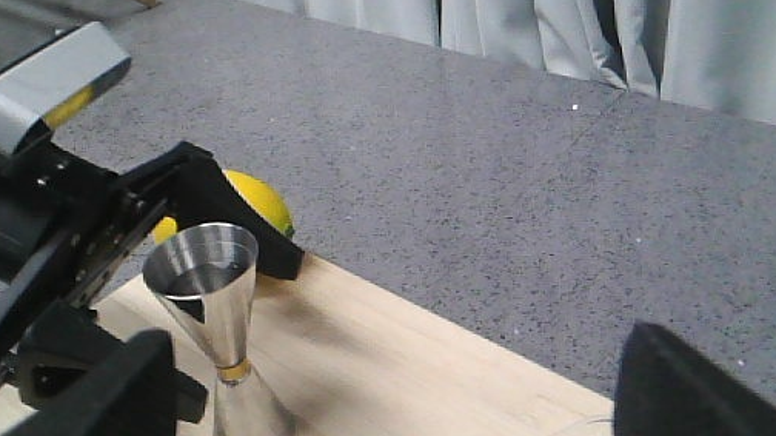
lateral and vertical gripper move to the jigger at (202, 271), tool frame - left 8.5cm / down 8.0cm
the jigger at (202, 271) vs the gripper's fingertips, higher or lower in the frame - higher
